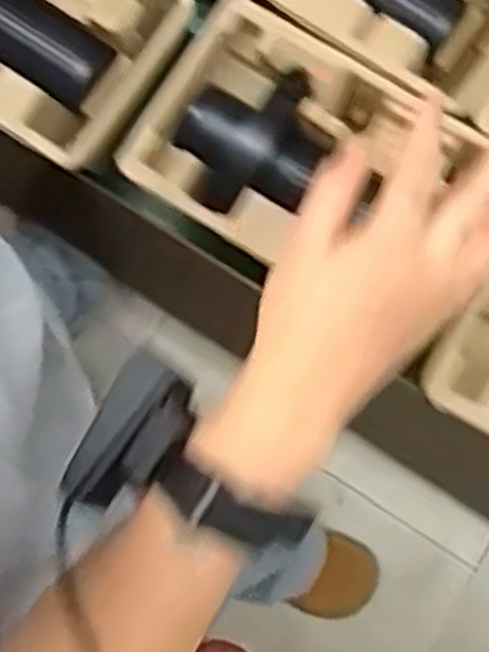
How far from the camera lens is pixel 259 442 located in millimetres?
397

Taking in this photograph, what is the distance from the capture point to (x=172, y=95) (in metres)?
0.592

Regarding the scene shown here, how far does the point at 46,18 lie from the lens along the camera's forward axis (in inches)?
24.73

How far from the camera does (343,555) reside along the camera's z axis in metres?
1.386

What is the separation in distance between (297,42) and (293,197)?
105mm

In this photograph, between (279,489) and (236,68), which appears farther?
(236,68)

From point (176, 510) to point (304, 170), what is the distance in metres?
0.283

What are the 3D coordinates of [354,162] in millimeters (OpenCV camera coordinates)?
(51, -76, 408)

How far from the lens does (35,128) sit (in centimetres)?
59.3

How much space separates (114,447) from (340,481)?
105.8cm

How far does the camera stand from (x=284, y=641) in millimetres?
1585

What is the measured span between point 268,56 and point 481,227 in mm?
244

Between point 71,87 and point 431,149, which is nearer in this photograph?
point 431,149

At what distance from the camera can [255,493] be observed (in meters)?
0.396

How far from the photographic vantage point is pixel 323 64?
1.896 feet

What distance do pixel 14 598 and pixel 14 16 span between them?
38.3 centimetres

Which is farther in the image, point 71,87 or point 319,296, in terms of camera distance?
point 71,87

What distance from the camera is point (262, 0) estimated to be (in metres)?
0.583

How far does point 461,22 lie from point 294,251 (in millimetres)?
310

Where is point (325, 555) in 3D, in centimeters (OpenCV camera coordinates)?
(12.2, 32.7, 138.3)

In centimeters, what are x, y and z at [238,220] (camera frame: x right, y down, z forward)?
(-0.3, -6.8, 58.0)
